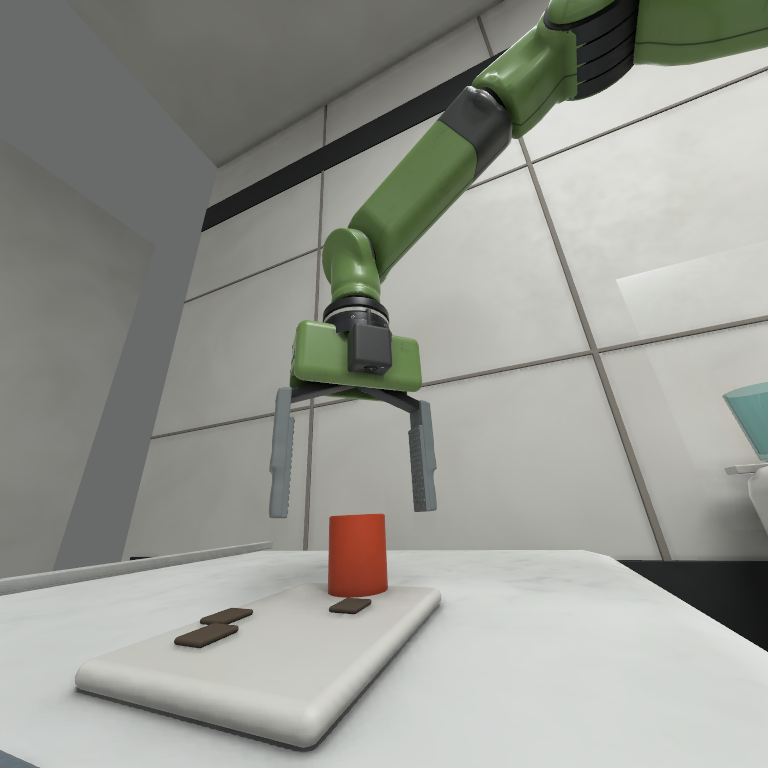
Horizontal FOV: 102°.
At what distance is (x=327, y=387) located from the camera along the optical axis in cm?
25.3

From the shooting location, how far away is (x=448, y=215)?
0.927m

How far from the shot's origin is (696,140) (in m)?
0.709

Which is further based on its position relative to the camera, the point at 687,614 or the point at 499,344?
the point at 499,344

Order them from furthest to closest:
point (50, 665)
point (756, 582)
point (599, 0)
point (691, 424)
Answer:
point (691, 424), point (756, 582), point (599, 0), point (50, 665)

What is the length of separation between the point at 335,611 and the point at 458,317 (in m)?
0.723

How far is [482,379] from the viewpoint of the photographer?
0.716 metres

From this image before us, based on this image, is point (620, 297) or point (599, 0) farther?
point (620, 297)

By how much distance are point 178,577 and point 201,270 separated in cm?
138.5

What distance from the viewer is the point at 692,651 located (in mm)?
134

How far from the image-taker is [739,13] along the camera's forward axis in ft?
0.635

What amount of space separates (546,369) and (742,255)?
411mm

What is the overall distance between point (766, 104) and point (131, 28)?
2.051m

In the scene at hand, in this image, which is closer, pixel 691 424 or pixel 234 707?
pixel 234 707

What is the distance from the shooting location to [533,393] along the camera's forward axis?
66.2cm

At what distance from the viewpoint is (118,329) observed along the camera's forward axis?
6.034 feet

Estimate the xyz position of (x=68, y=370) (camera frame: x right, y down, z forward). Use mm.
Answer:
(-1622, -69, 1589)

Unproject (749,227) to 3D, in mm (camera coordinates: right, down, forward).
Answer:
(720, -308, 609)

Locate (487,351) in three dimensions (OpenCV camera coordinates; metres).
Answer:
(0.246, -0.077, 0.735)

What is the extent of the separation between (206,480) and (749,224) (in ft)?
4.747

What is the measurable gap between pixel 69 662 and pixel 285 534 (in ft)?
2.225

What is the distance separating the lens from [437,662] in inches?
5.34

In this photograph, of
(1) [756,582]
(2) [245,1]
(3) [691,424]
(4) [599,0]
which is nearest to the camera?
(4) [599,0]
